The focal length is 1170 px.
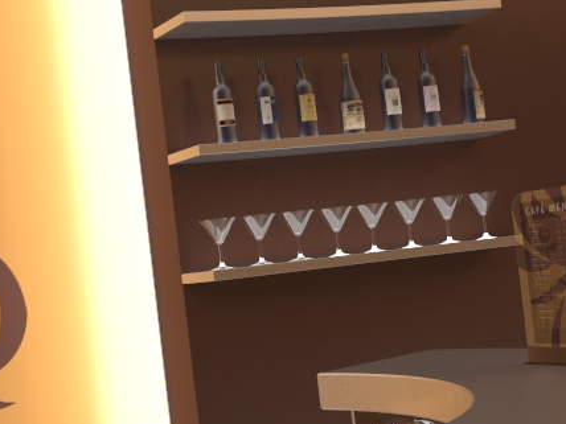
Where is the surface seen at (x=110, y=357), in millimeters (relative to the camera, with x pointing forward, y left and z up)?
(4747, 705, -596)

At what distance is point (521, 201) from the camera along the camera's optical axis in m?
2.94

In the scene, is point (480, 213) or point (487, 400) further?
point (480, 213)

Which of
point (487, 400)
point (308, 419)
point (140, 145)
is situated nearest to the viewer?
point (487, 400)

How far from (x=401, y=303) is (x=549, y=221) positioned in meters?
1.68

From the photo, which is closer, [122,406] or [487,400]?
[487,400]

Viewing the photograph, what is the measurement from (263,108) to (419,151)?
738mm

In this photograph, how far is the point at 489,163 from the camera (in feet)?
15.4

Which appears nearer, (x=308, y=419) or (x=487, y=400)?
(x=487, y=400)

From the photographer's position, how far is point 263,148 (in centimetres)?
402

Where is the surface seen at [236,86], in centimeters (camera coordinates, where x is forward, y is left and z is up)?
(428, 17, 45)

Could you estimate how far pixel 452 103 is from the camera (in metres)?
4.65

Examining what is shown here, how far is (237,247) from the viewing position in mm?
4222

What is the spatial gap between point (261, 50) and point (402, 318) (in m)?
1.13

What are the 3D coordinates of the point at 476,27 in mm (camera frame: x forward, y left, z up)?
(4706, -735, 709)

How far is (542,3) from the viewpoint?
4804mm

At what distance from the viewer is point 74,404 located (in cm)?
462

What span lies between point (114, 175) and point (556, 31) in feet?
6.03

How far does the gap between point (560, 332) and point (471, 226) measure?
1.80 metres

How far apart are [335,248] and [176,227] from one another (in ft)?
2.10

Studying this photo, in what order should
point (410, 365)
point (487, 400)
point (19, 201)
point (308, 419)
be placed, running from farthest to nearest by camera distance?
point (19, 201)
point (308, 419)
point (410, 365)
point (487, 400)

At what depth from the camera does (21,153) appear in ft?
15.1

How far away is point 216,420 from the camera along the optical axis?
4116 mm
